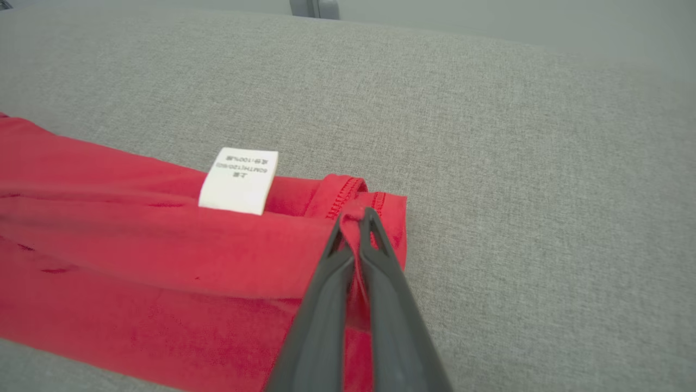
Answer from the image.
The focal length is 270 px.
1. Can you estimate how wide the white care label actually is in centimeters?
2.9 cm
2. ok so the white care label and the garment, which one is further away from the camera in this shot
the garment
